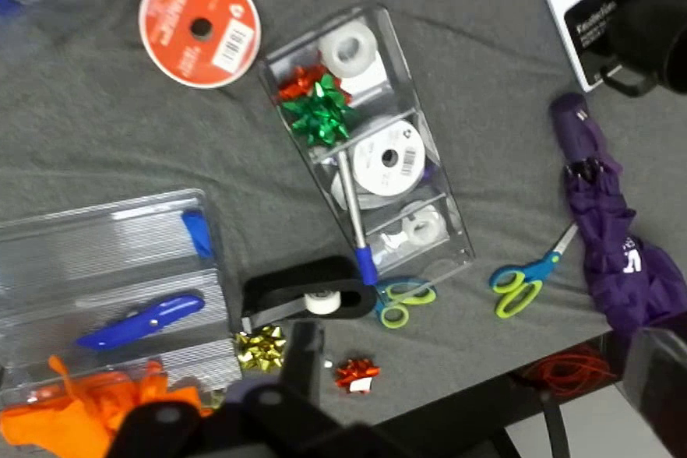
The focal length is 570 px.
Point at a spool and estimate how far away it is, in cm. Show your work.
Location: (200, 36)
Endpoints: (143, 44), (259, 44)
Apparent size = 259 - 143 = 116 px
Physical size ~ 9.8 cm
Distance = focal length * physical size / apparent size = 570 * 9.8 / 116 = 48.2 cm
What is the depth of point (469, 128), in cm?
65.5
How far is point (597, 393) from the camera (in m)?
2.215
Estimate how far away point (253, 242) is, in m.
0.668
